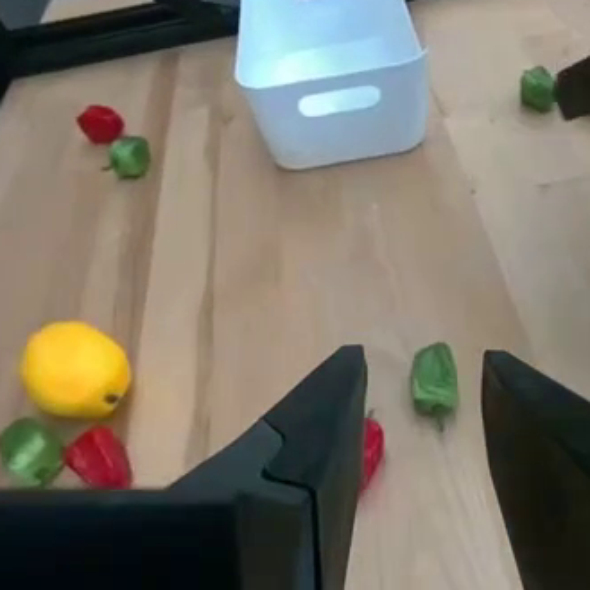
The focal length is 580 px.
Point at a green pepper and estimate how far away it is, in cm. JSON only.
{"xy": [433, 366], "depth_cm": 30.6}
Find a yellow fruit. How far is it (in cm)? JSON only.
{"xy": [74, 363], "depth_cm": 31.3}
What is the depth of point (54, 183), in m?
0.490
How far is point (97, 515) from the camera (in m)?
0.034
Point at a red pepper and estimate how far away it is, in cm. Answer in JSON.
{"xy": [94, 454], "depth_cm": 30.0}
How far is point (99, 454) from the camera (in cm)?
30.1
